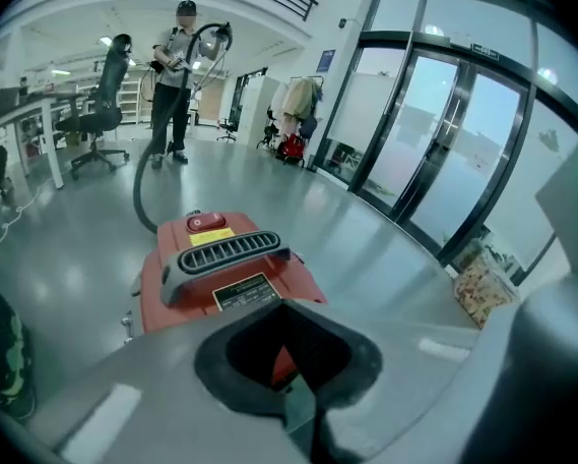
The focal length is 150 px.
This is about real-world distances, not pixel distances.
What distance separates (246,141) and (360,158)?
95.03 inches

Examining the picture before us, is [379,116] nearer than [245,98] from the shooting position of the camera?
Yes

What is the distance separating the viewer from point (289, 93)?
177.0 cm

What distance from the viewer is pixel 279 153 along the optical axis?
231.2 cm

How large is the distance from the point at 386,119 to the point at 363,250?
1.774m

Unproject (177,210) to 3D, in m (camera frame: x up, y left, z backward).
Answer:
(0.125, 0.673, -0.786)

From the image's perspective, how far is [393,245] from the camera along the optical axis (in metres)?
1.261

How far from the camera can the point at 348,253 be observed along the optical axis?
3.182 ft

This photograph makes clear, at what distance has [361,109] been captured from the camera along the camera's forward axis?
174.2 cm

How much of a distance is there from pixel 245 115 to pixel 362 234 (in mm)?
3572

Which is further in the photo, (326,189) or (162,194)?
(326,189)

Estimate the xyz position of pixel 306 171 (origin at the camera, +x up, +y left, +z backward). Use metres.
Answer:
(0.957, -0.281, -2.310)

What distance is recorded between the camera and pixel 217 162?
156.2 centimetres

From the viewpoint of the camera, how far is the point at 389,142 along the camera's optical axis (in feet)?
5.214

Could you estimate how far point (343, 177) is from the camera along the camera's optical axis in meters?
2.266

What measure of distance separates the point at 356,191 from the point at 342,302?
185.9 centimetres

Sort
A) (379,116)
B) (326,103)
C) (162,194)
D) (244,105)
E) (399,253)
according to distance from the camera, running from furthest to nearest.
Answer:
(244,105), (326,103), (379,116), (399,253), (162,194)

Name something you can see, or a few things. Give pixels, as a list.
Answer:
- black handle (220, 256)
- office chair (98, 114)
- grey hose (136, 190)
